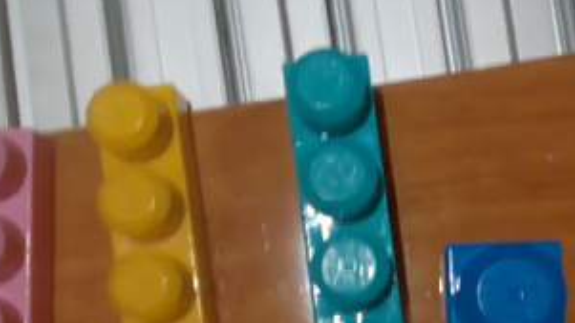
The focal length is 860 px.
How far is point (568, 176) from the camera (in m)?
0.340
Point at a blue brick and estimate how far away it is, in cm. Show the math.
Position in the image: (333, 113)
Endpoints: (305, 232), (390, 222)
Size in the image = √((390 − 305)² + (232 − 222)²) = 86 px
True size ≈ 3.0 cm
Distance from the camera = focal length × true size ÷ size in the image = 860 × 3.0 ÷ 86 = 30.0 cm
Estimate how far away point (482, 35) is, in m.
0.348
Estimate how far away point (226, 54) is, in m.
0.351
